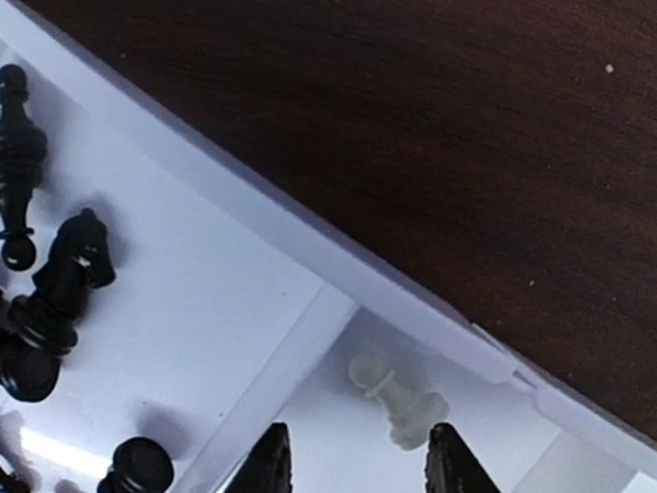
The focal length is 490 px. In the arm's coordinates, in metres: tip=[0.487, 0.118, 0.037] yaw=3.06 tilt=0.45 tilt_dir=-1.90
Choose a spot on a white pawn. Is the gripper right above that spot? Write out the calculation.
White pawn: at (414, 412)
Spot straight below the gripper: (350, 411)
Gap right in the picture ≈ 0.014 m
Gap up in the picture ≈ 0.001 m
Picture right, in the arm's axes = (cos(yaw), sin(yaw)) = (cos(3.06), sin(3.06)) = (-0.997, 0.082)
Picture up, in the arm's axes = (-sin(yaw), cos(yaw)) = (-0.082, -0.997)
Move = gap right × picture right + gap up × picture up = 0.014 × (-0.997, 0.082) + 0.001 × (-0.082, -0.997) = (-0.014, 0.000) m
New position = tip + move = (0.487, 0.118) + (-0.014, 0.000) = (0.473, 0.118) m
Length of the move = √((-0.014)² + 0.000²) = 0.014 m
Lined up (within 0.02 m)? 0.014 < 0.02, so yes
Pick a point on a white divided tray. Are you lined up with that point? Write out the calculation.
White divided tray: at (237, 312)
Spot straight below the gripper: (350, 411)
Gap right in the picture ≈ -0.026 m
Gap up in the picture ≈ 0.026 m
Picture right, in the arm's axes = (cos(yaw), sin(yaw)) = (cos(3.06), sin(3.06)) = (-0.997, 0.082)
Picture up, in the arm's axes = (-sin(yaw), cos(yaw)) = (-0.082, -0.997)
Move = gap right × picture right + gap up × picture up = -0.026 × (-0.997, 0.082) + 0.026 × (-0.082, -0.997) = (0.024, -0.028) m
New position = tip + move = (0.487, 0.118) + (0.024, -0.028) = (0.511, 0.090) m
Length of the move = √(0.024² + (-0.028)²) = 0.037 m
Lined up (within 0.02 m)? 0.037 ≥ 0.02, so no
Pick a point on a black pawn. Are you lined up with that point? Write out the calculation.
Black pawn: at (15, 145)
Spot straight below the gripper: (350, 411)
Gap right in the picture ≈ -0.073 m
Gap up in the picture ≈ 0.063 m
Picture right, in the arm's axes = (cos(yaw), sin(yaw)) = (cos(3.06), sin(3.06)) = (-0.997, 0.082)
Picture up, in the arm's axes = (-sin(yaw), cos(yaw)) = (-0.082, -0.997)
Move = gap right × picture right + gap up × picture up = -0.073 × (-0.997, 0.082) + 0.063 × (-0.082, -0.997) = (0.068, -0.069) m
New position = tip + move = (0.487, 0.118) + (0.068, -0.069) = (0.555, 0.049) m
Length of the move = √(0.068² + (-0.069)²) = 0.097 m
Lined up (within 0.02 m)? 0.097 ≥ 0.02, so no
